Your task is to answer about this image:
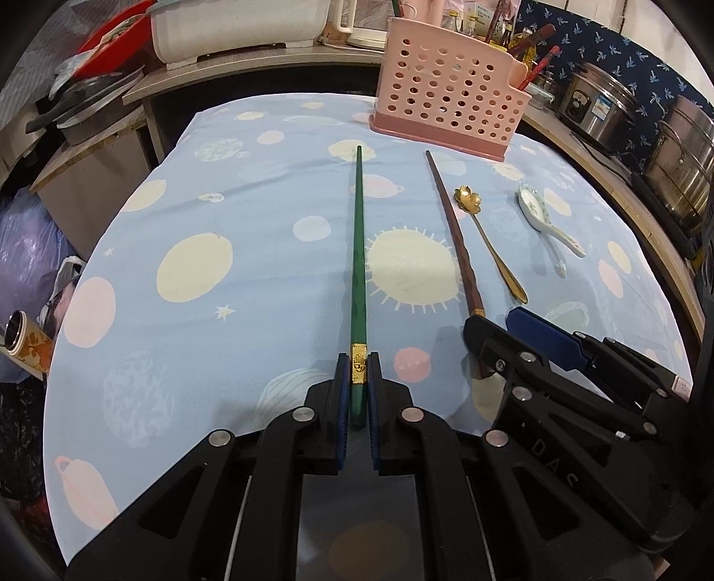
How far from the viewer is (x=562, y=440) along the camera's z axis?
2.05 inches

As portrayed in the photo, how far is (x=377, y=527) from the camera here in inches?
3.36

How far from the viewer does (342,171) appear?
21.9 cm

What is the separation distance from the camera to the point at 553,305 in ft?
0.553

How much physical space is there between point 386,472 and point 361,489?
0.044 m

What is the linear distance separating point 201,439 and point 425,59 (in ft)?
1.174

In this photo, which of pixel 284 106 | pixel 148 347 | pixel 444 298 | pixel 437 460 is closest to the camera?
pixel 437 460

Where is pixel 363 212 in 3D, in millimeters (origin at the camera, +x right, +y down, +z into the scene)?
(4, -55, 188)

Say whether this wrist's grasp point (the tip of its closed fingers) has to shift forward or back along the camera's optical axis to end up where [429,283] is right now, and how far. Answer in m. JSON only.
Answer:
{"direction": "forward", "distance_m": 0.032}

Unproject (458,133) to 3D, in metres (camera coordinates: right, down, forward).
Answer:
(0.120, -0.189, 0.277)

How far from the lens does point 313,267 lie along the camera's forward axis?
6.19 inches

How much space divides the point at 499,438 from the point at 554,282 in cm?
17.4

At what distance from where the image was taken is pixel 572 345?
11.1 cm

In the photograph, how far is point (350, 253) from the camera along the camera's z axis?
167mm

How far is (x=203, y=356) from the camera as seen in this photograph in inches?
4.64

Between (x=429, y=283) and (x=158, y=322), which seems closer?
(x=158, y=322)

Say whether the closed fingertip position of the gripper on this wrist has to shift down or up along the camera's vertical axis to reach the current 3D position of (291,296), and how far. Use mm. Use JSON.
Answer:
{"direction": "up", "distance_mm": 32}

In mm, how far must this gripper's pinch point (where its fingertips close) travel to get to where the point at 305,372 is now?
26

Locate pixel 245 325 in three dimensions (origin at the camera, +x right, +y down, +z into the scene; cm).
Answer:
(-5.7, 1.8, 13.1)

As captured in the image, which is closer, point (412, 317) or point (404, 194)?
point (412, 317)

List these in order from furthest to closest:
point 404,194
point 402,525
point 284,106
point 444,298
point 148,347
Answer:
point 284,106 > point 404,194 > point 444,298 > point 148,347 > point 402,525

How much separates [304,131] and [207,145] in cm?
10.8

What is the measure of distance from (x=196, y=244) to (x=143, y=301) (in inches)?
2.02

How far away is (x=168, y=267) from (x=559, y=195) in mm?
432

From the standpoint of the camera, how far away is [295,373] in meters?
0.122

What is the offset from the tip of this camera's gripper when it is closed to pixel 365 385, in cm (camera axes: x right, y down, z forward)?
(0.3, 0.7, -1.4)
